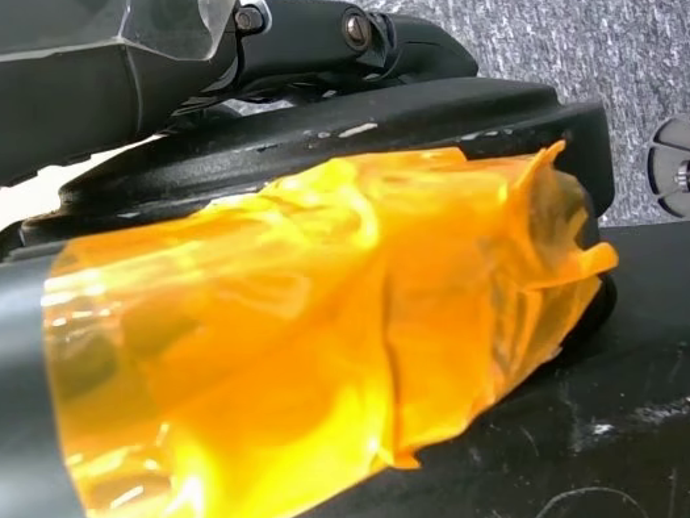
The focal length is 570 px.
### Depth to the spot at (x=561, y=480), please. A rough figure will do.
10 centimeters

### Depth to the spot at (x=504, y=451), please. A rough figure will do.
10 centimeters

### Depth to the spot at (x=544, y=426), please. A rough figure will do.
10 centimeters

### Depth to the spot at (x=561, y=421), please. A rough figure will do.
10 centimeters

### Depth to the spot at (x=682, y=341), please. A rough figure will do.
11 centimeters

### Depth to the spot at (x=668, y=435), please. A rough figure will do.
11 centimeters

